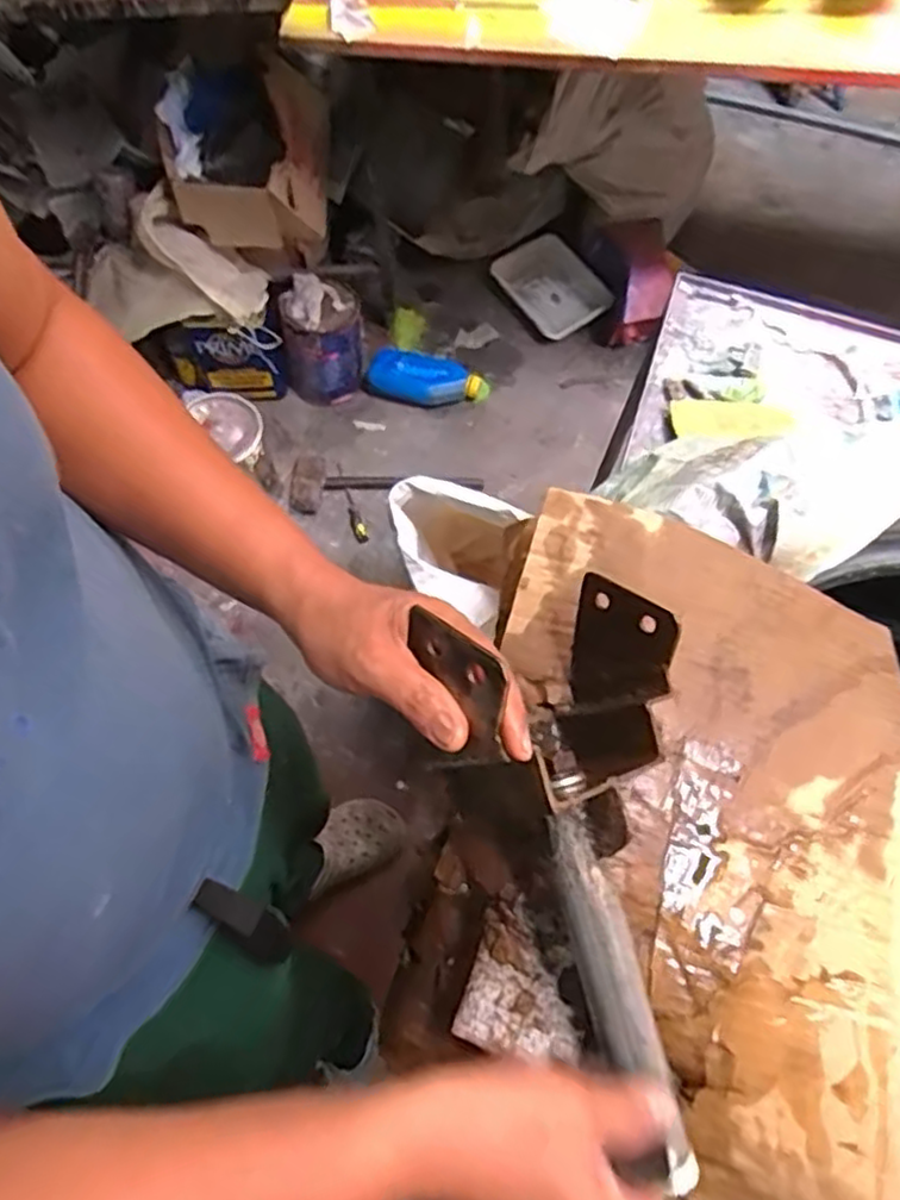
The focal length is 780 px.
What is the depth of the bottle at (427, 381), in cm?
173.9
